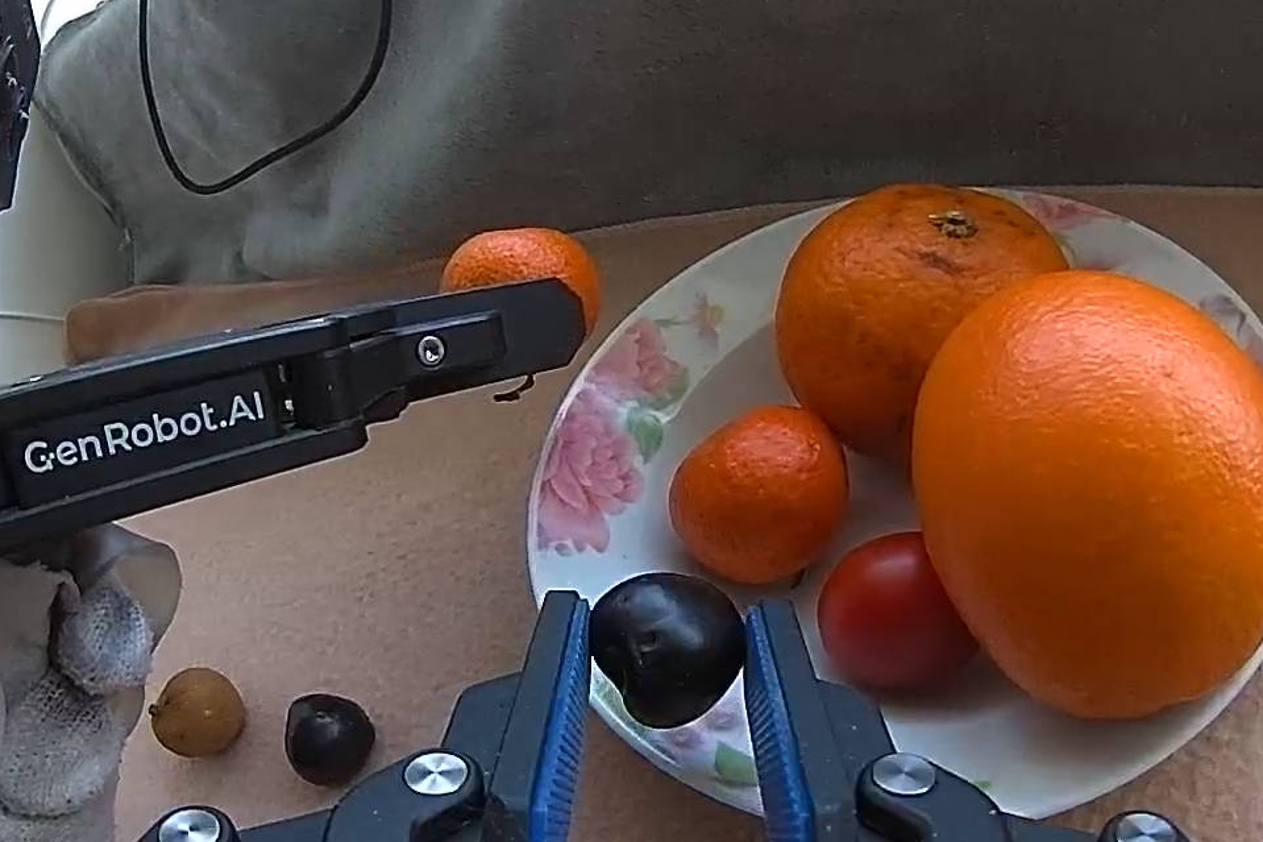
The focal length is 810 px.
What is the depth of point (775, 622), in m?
0.11
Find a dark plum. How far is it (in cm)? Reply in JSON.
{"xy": [667, 647], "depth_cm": 11.5}
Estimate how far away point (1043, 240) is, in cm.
16.6
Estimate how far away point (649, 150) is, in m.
0.26
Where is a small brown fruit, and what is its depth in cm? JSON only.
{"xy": [199, 713], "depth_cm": 19.8}
